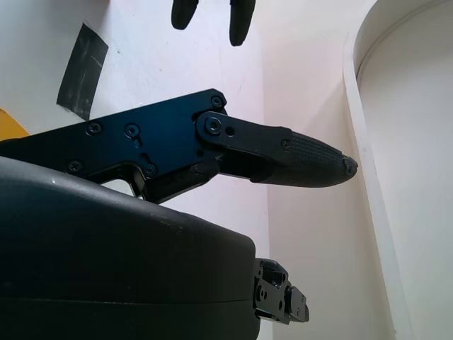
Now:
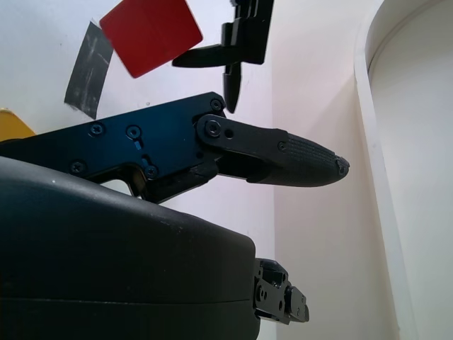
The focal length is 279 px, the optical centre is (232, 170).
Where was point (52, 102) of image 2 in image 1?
[45, 103]
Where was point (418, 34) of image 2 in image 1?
[403, 42]
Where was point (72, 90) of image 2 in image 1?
[65, 91]
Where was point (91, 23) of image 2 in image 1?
[84, 24]
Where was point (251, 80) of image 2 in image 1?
[243, 86]
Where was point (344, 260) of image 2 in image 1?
[338, 264]
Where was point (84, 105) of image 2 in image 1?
[77, 107]
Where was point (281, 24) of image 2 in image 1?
[271, 32]
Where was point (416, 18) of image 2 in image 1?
[401, 27]
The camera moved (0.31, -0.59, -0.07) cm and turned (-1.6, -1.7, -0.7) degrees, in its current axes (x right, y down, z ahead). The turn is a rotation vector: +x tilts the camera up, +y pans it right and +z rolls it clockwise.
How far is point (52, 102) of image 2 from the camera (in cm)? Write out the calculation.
Match in image 1: (45, 103)
Lens distortion: small
Corrected for the turn = (45, 103) rotated by (1.6, 1.7, 0.7) degrees = (56, 94)
Disparity in y = 94 - 102 = -8 px, too small to triangulate
Depth by eye ~ 20.3 cm
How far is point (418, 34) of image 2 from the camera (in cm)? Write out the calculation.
Match in image 1: (403, 42)
Lens distortion: small
Corrected for the turn = (403, 42) rotated by (1.6, 1.7, 0.7) degrees = (419, 32)
Disparity in y = 32 - 34 = -2 px, too small to triangulate
Depth by eye ~ 89.3 cm
